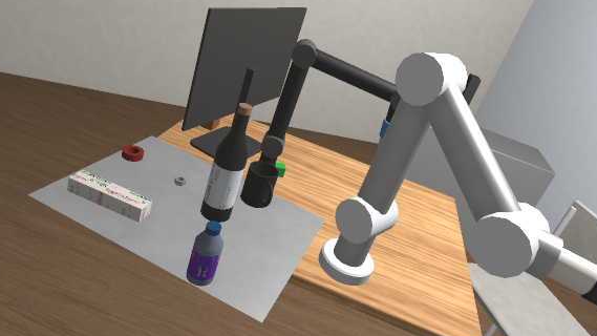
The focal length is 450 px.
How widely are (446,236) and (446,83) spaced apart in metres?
0.704

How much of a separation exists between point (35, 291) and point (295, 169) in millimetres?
1118

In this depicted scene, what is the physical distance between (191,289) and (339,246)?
112.0 centimetres

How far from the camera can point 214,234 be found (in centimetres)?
89.1

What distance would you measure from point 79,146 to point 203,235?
2.070m

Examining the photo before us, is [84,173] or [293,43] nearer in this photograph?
[84,173]

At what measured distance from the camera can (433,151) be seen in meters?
2.733

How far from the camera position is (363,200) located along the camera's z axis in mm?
1011

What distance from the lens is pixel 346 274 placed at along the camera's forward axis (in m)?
1.058

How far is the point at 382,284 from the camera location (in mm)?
1119

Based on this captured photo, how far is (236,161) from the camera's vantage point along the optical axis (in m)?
1.045

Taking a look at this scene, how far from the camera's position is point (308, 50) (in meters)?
1.122

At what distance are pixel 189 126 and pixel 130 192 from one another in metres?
0.244

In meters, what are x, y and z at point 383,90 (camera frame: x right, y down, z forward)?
(0.221, -0.200, 1.166)

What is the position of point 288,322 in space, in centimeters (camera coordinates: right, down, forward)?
(-4.4, 66.4, 200.3)

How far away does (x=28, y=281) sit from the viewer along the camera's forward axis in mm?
1780

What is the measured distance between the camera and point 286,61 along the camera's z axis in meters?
1.550

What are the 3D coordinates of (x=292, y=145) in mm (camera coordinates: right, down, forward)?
(-22, -82, 1629)

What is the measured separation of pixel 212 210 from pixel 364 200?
1.209ft
